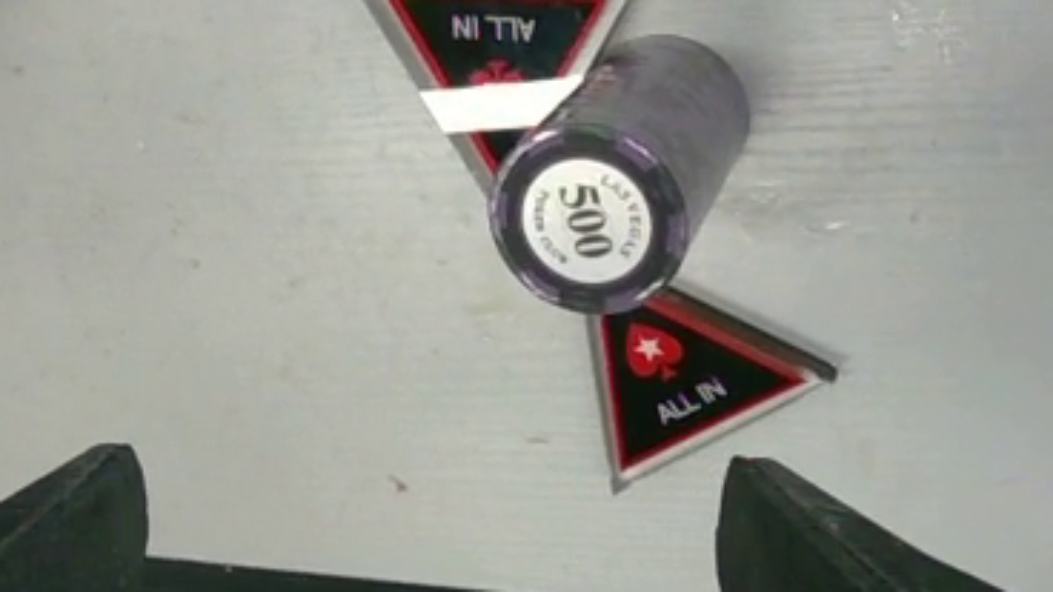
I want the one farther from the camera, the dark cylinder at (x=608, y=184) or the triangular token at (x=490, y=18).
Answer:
The triangular token.
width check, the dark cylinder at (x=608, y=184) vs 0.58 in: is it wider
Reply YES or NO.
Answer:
YES.
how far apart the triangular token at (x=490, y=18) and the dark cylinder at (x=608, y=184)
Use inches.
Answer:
Around 3.0 in.
